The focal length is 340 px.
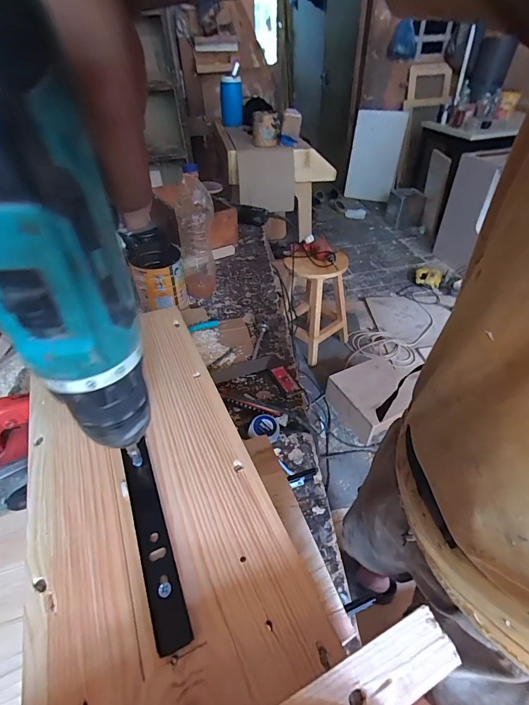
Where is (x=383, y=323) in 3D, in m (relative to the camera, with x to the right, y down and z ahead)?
(0.728, -0.179, 2.094)

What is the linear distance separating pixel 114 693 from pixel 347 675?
4.10 inches

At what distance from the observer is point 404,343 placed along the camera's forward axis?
1.926 metres

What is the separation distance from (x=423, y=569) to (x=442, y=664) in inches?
13.24

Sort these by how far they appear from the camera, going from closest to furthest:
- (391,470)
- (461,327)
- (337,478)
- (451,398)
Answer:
(461,327) → (451,398) → (391,470) → (337,478)

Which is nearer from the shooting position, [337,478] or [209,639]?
[209,639]

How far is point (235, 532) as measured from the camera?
0.200m

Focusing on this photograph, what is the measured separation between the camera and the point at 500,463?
220 mm

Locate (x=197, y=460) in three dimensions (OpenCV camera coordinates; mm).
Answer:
(-46, 74, 233)

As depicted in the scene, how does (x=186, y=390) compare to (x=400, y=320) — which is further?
(x=400, y=320)

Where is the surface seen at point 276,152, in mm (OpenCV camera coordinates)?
(68, -1114, 1905)

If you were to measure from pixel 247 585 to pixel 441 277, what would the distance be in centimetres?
261.2

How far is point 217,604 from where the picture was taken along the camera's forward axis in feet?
0.573

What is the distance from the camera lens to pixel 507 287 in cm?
19.4

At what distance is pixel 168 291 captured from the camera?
85.0 cm

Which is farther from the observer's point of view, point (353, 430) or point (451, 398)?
point (353, 430)

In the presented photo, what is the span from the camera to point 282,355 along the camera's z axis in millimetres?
796

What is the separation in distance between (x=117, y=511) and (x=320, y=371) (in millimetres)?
1635

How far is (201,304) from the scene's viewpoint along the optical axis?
939 mm

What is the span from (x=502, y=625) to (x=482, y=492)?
0.181 metres

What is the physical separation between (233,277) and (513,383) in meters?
0.911

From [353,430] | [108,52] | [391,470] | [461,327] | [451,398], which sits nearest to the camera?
[108,52]

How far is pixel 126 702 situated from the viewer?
15.0cm
